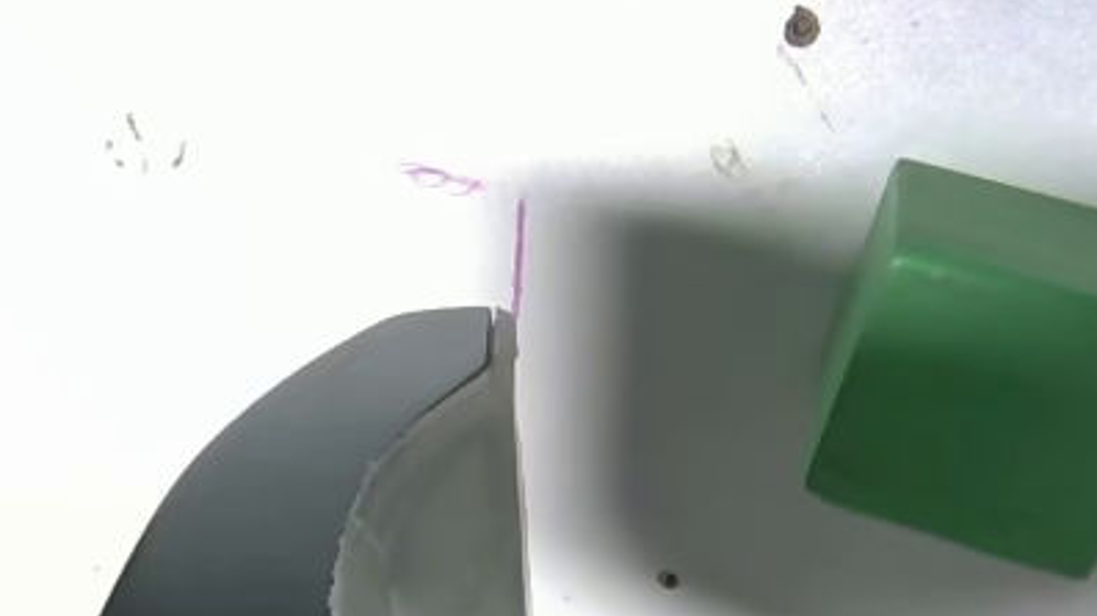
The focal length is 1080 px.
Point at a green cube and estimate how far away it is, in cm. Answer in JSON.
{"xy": [1029, 338], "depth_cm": 13.6}
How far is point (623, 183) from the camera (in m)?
0.183
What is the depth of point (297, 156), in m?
0.200
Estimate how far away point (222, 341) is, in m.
0.226
